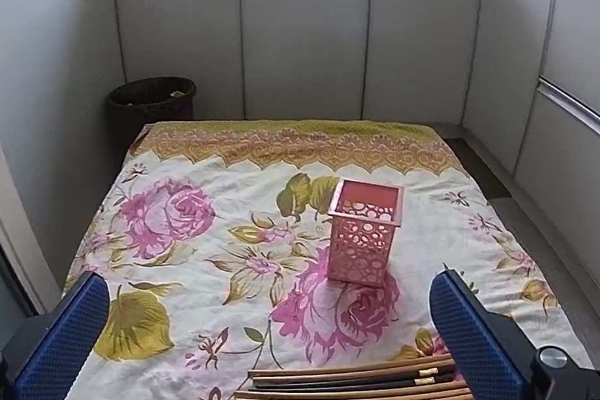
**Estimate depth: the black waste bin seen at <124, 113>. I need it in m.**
Around 0.999 metres

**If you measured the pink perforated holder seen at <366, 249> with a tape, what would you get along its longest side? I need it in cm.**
Around 11.9 centimetres

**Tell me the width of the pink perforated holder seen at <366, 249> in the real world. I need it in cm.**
Around 6.8 centimetres

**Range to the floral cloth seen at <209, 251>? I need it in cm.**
Around 50.3 centimetres

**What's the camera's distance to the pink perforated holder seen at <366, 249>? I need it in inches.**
Around 16.6 inches

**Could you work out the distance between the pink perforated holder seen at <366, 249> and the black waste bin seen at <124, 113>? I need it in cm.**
Around 79.7 centimetres

